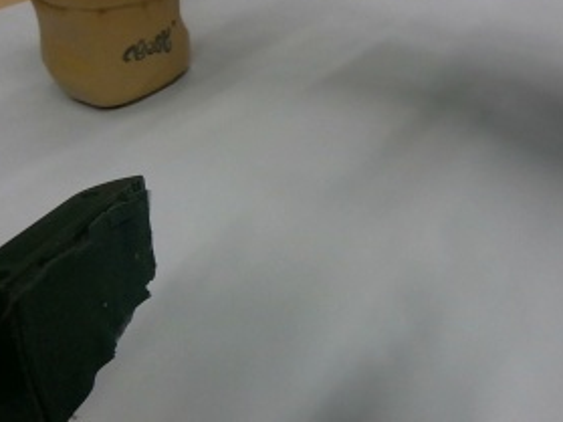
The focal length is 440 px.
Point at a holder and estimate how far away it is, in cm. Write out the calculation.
Location: (111, 33)
Edge pixels: (38, 26), (178, 5)
Apparent span = sqrt((178 - 38)**2 + (26 - 5)**2) = 142 px
Actual span ~ 7.4 cm
Depth = focal length * actual span / apparent span = 440 * 7.4 / 142 = 22.9 cm
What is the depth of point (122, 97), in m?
0.25
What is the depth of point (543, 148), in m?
0.27
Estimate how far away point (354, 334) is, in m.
0.18
